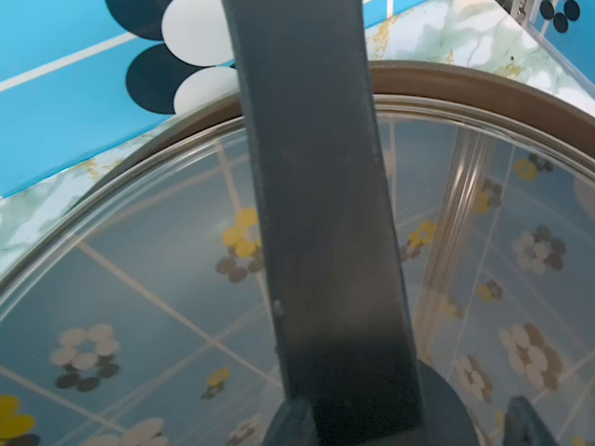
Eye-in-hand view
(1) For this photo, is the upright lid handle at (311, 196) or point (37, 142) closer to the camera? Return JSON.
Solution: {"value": "upright lid handle at (311, 196)"}
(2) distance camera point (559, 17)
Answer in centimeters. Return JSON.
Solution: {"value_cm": 35}
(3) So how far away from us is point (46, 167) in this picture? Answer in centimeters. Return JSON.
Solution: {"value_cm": 34}
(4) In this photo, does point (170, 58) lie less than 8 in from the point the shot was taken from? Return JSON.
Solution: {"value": false}
